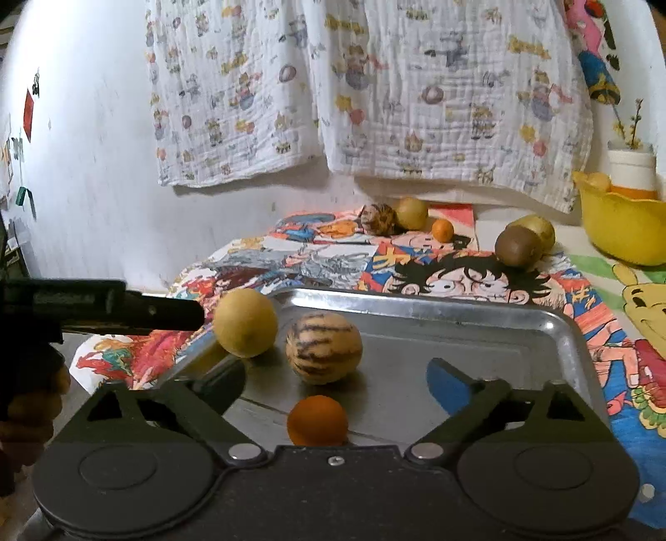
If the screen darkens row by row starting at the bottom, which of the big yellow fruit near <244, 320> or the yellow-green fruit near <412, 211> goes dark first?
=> The big yellow fruit
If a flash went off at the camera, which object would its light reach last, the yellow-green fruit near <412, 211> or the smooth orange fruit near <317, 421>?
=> The yellow-green fruit
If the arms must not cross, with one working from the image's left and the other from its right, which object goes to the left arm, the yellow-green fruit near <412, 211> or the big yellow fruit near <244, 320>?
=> The big yellow fruit
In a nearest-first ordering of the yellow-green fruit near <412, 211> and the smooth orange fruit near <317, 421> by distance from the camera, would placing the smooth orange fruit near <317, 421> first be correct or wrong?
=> Correct
